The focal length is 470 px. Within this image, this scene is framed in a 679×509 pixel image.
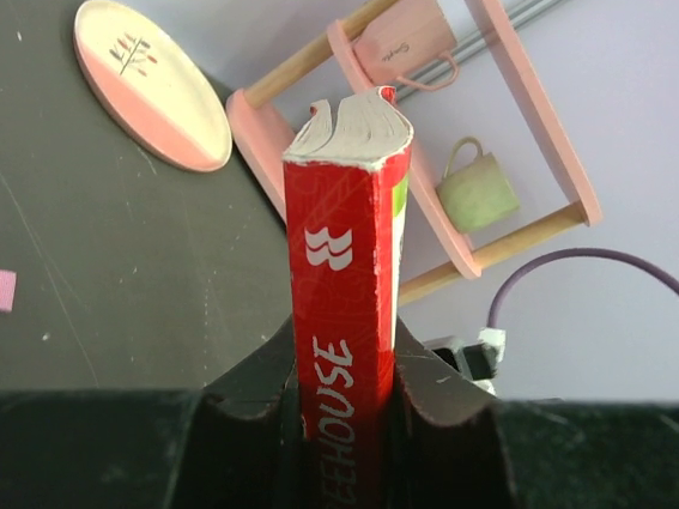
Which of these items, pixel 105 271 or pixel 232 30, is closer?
pixel 105 271

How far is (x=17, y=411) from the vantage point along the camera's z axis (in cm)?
3.4

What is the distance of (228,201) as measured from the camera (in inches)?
21.94

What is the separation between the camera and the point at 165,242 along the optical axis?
0.44 m

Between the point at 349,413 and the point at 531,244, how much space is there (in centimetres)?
62.6

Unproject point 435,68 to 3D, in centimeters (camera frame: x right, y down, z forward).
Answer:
(17.3, -33.5, 83.8)

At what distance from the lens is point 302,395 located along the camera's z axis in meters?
0.07

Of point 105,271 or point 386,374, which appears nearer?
point 386,374

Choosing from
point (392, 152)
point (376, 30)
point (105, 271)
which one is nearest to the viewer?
point (392, 152)

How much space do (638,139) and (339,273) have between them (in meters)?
0.81

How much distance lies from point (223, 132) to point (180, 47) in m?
0.15

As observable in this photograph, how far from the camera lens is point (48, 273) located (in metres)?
0.32

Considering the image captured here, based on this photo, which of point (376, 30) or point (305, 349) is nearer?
point (305, 349)

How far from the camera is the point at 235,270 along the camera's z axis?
1.665 ft

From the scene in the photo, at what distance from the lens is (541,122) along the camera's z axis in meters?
0.53

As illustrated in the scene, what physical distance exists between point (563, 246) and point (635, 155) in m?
0.17

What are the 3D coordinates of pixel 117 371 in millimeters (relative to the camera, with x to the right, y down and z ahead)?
(-158, 84, 333)

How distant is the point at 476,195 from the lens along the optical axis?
619 millimetres

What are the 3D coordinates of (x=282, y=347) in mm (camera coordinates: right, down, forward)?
(-12, 20, 100)

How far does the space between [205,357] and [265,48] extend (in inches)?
19.49

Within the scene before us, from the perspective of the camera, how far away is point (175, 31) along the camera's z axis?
619 millimetres

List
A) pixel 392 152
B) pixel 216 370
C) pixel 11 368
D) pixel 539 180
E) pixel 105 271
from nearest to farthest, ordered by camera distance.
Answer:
1. pixel 392 152
2. pixel 11 368
3. pixel 105 271
4. pixel 216 370
5. pixel 539 180

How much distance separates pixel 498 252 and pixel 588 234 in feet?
0.60
